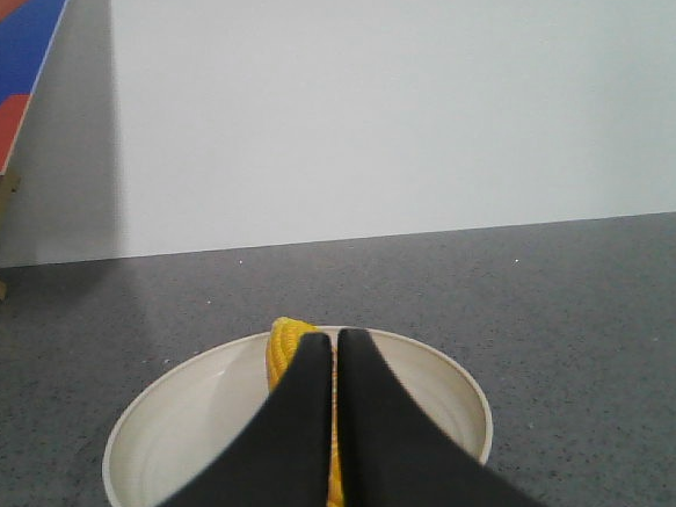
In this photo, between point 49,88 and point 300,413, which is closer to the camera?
point 300,413

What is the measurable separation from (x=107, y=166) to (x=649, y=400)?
567 millimetres

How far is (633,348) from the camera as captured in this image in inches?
15.82

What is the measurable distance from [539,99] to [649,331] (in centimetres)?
30.8

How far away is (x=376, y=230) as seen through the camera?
68.1cm

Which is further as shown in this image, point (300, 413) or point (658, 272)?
point (658, 272)

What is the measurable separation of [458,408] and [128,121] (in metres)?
0.483

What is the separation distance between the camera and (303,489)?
0.217 feet

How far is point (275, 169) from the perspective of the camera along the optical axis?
648 mm

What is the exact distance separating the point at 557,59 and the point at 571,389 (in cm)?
39.8

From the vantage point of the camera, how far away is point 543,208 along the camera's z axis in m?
0.677

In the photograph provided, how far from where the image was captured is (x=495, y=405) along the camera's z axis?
0.356m

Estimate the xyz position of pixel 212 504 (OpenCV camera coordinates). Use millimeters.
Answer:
(-13, 27, 63)

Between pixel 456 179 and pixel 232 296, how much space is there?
0.293 metres

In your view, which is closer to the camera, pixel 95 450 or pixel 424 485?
pixel 424 485

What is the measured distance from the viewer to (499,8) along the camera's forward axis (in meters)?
0.595

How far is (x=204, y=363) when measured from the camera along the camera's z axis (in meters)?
0.378

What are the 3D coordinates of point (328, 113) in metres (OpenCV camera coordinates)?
(-0.010, -0.156, 0.627)

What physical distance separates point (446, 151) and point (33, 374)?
0.461 meters

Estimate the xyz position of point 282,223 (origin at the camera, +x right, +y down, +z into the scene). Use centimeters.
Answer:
(-6.6, -3.6, 67.4)

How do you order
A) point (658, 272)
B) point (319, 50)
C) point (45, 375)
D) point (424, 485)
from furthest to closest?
point (319, 50), point (658, 272), point (45, 375), point (424, 485)

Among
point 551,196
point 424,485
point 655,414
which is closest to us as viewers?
point 424,485

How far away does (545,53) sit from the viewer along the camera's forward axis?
61.3cm
